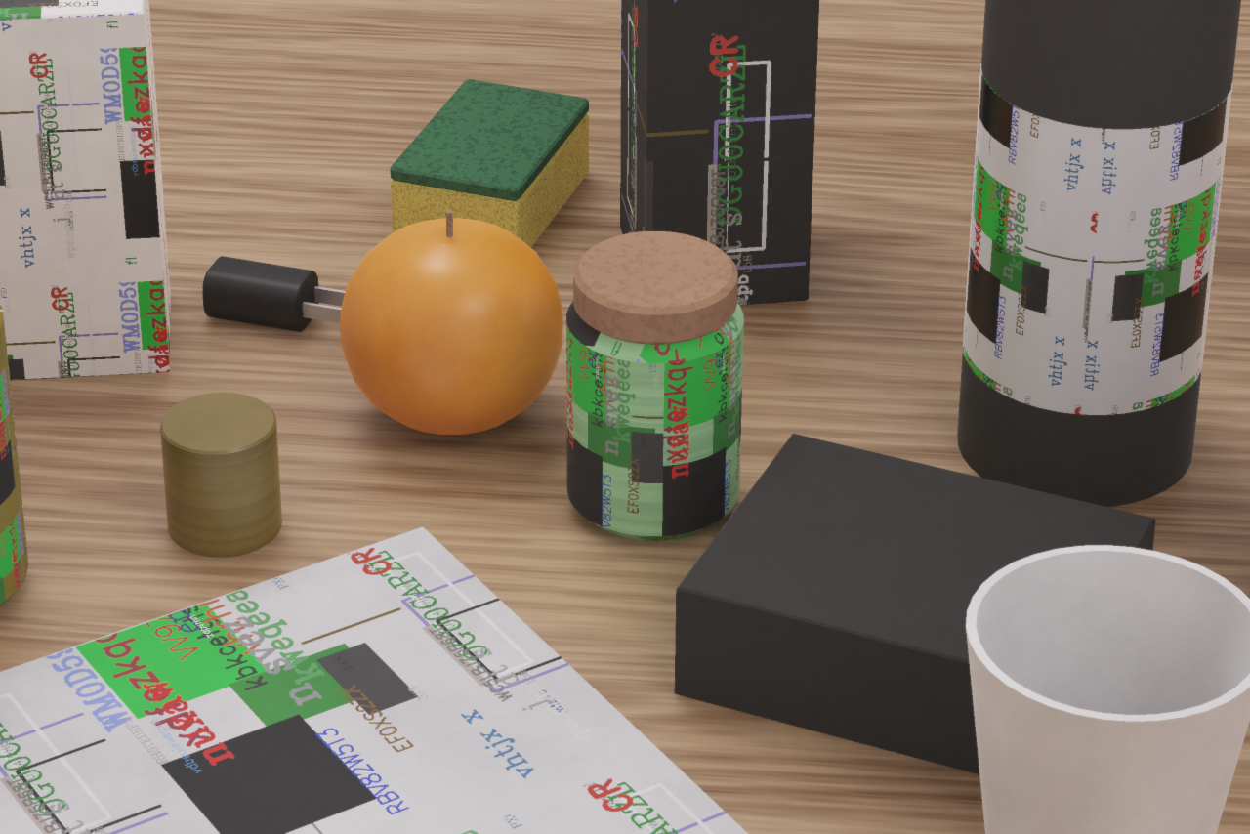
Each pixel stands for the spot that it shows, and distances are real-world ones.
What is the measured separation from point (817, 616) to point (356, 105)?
48.8 centimetres

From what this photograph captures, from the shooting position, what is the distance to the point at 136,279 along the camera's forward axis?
4.413 feet

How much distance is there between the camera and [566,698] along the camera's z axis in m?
1.192

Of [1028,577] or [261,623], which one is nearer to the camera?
[1028,577]

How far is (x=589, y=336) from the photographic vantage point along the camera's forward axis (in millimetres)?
1236

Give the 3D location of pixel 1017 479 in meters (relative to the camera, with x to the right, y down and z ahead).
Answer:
(0.143, 0.023, 1.295)

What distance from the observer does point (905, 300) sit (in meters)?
1.419

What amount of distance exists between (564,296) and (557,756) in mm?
302

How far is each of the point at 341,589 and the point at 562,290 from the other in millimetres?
224

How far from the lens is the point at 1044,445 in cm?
128.2

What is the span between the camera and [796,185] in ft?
4.557

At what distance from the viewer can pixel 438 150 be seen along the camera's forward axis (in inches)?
57.03

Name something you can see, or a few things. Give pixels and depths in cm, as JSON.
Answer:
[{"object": "sponge", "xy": [494, 159], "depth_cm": 144.2}, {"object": "cylinder", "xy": [221, 474], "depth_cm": 124.3}]

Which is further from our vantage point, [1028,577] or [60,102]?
[60,102]

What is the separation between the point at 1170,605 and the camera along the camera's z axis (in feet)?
3.574

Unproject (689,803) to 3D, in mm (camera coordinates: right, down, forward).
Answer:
(21, 125, 1144)

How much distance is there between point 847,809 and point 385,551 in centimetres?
21.5

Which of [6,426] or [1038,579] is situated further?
[6,426]
